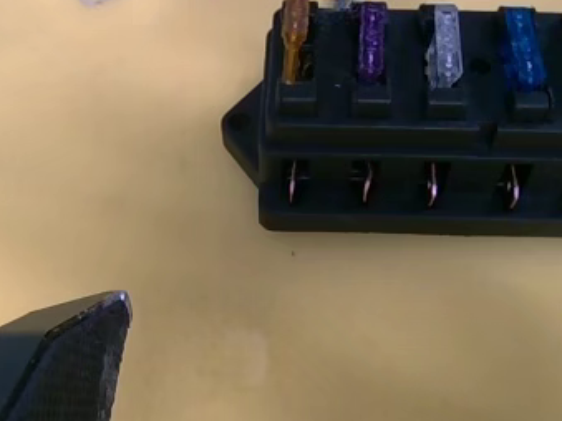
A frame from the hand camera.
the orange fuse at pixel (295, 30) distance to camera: 14.2 cm
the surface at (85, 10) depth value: 19.9 cm
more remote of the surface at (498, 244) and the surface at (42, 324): The surface at (498, 244)
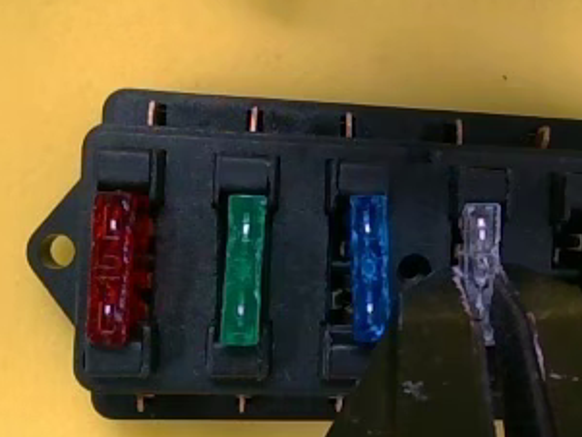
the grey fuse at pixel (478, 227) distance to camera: 10.9 cm
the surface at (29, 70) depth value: 13.2 cm
